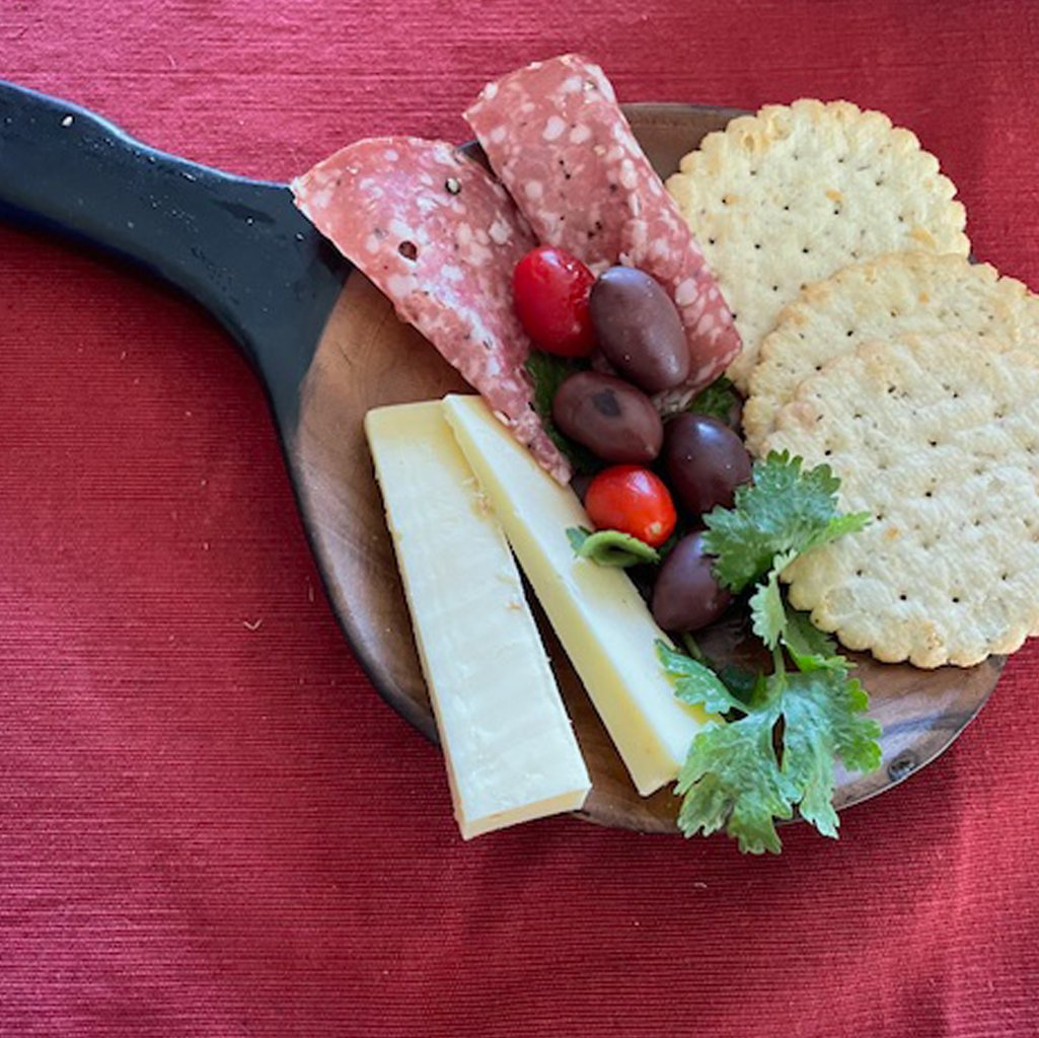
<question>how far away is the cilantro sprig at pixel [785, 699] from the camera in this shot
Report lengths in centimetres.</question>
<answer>40.6 cm</answer>
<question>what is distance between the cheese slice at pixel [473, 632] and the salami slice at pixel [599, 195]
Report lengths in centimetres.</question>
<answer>10.2 cm</answer>
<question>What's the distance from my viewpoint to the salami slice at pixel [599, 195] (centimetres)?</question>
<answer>43.6 cm</answer>
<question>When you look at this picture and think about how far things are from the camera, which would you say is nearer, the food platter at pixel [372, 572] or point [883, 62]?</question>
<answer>The food platter at pixel [372, 572]</answer>
